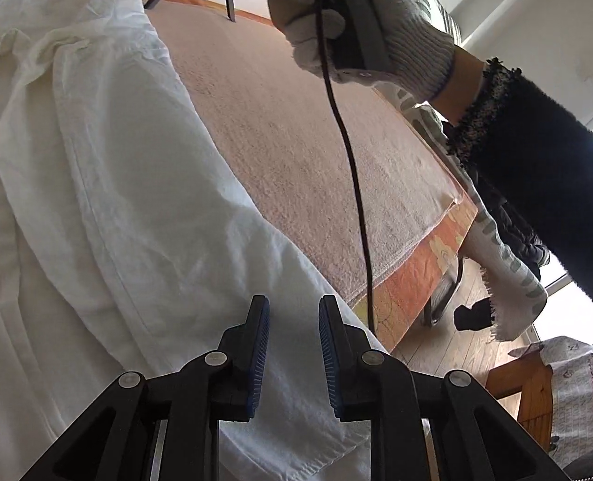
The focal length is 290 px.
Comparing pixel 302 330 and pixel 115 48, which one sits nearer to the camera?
pixel 302 330

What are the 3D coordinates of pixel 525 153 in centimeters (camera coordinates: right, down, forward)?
(17.8, -6.6, 16.3)

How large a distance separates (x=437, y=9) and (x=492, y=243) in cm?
78.8

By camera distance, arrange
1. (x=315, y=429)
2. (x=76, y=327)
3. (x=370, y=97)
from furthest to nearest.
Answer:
(x=370, y=97), (x=315, y=429), (x=76, y=327)

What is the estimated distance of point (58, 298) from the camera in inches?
3.26

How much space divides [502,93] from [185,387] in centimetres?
25.1

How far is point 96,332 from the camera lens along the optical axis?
86mm

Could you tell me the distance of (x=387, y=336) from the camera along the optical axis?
0.614ft

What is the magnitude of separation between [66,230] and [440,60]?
0.249m

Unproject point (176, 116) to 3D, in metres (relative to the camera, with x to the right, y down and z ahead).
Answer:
(-0.072, -0.074, 0.150)

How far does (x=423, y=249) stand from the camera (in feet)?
0.922

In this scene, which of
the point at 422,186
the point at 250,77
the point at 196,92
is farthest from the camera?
the point at 422,186

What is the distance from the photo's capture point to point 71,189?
0.107 metres

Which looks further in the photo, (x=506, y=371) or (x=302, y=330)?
(x=506, y=371)

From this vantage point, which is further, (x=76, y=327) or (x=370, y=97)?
(x=370, y=97)

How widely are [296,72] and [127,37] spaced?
0.260 meters

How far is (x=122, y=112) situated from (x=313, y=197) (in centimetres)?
14.9

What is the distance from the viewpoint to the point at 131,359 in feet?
0.288

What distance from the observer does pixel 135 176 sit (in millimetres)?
123

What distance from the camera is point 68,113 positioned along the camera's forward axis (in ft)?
0.371

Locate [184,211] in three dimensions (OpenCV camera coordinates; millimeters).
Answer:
(-53, -13, 127)

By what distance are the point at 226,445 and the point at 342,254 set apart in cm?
14.5

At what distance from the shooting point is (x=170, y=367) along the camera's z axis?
0.303 ft
